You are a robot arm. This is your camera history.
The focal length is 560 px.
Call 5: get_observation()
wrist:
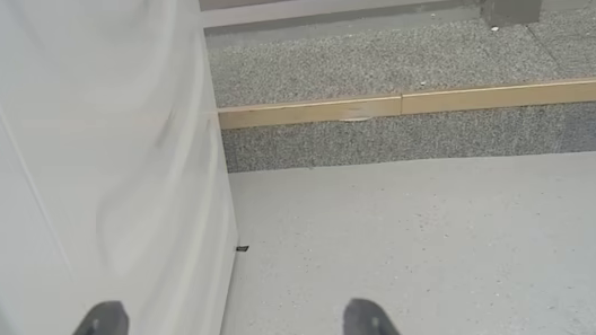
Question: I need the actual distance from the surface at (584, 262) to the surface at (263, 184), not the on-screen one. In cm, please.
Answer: roughly 44 cm

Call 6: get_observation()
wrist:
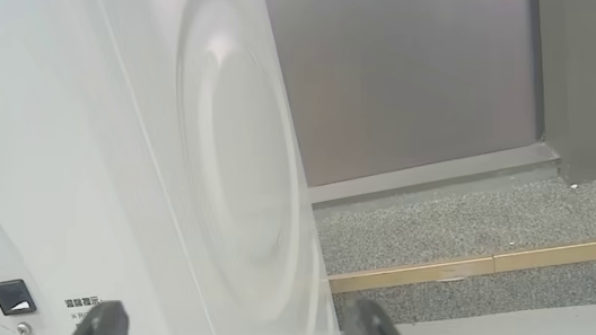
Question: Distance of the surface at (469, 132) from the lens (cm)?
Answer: roughly 118 cm

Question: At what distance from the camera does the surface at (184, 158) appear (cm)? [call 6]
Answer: roughly 34 cm

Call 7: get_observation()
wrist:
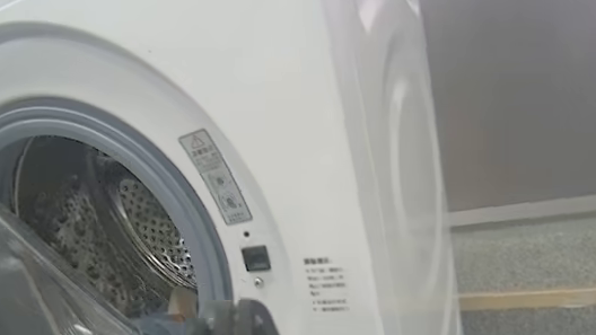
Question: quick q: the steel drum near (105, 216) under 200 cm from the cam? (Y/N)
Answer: Y

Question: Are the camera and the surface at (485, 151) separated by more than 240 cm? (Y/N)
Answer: N

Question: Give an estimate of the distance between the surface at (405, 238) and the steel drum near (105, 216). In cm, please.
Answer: roughly 54 cm

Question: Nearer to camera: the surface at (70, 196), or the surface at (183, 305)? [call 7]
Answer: the surface at (183, 305)

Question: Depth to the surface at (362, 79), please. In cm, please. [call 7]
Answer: roughly 44 cm

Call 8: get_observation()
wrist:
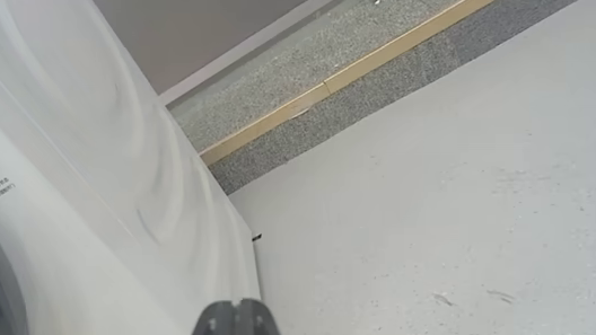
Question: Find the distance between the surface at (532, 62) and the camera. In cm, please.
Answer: roughly 103 cm

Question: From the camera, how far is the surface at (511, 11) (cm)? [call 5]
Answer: roughly 101 cm

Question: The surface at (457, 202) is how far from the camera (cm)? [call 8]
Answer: roughly 83 cm

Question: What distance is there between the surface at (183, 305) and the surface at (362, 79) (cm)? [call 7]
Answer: roughly 41 cm

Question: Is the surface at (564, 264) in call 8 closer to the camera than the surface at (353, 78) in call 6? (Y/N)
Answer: Y

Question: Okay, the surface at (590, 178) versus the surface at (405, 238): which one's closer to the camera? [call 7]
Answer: the surface at (405, 238)

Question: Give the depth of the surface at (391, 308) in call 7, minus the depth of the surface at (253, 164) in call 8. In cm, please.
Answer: -69 cm

